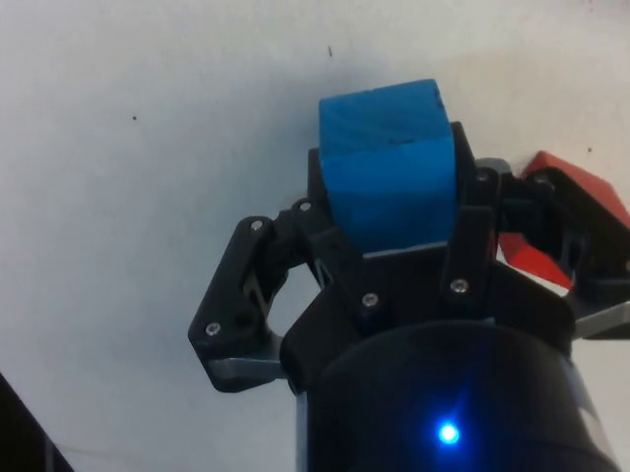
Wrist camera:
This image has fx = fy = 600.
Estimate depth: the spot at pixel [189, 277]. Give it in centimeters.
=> 41
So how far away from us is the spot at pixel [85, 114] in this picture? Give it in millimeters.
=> 330
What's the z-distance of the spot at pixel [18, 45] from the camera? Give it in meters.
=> 0.31
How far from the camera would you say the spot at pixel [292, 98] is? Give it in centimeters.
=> 32
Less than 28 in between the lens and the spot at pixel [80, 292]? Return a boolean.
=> True
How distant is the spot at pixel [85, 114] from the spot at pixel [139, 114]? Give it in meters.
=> 0.03
